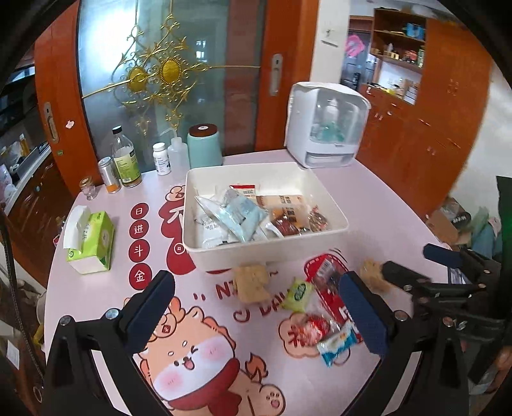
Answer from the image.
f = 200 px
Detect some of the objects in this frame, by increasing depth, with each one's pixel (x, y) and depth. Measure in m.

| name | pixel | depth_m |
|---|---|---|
| blue snack packet | [330, 348] | 0.252 |
| red candy packet | [315, 328] | 0.272 |
| green tissue box | [95, 256] | 0.296 |
| green snack packet | [297, 298] | 0.327 |
| beige biscuit | [249, 282] | 0.332 |
| red candy packet | [333, 302] | 0.335 |
| clear bottle | [124, 156] | 0.462 |
| silver can | [107, 169] | 0.462 |
| small glass jar | [88, 188] | 0.466 |
| clear bottle | [178, 152] | 0.517 |
| teal canister | [203, 143] | 0.536 |
| white plastic bin | [289, 178] | 0.548 |
| clear bottle | [161, 159] | 0.548 |
| white bottle sterilizer | [326, 122] | 0.570 |
| clear bottle | [330, 132] | 0.596 |

